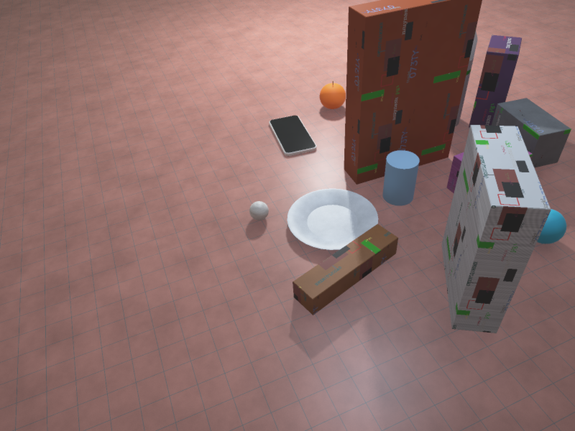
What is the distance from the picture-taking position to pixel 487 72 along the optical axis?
0.904m

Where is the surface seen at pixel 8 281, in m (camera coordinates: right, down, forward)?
(-0.455, 0.108, 0.739)

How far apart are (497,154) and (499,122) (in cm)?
44.0

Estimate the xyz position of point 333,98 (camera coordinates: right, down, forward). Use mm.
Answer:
(106, -272, 1051)

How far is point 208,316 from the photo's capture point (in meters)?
0.663

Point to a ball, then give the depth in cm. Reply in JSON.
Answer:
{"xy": [259, 210], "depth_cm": 78.8}

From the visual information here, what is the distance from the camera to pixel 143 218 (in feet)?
2.736

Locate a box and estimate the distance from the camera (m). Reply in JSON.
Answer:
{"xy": [405, 80], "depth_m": 0.757}

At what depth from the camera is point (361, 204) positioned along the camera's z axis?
31.85 inches

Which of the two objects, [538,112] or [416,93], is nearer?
[416,93]

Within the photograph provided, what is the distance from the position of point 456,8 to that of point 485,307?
46.1 cm

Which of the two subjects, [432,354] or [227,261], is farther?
[227,261]

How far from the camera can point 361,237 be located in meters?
0.711

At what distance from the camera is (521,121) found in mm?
862

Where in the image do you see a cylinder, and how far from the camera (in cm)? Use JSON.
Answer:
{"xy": [400, 177], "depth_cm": 77.6}

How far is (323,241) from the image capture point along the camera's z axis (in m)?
0.749

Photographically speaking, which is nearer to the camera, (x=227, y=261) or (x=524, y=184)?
(x=524, y=184)

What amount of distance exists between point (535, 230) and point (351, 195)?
378 millimetres

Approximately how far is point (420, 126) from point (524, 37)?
765 mm

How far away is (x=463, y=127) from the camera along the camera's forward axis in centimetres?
99.7
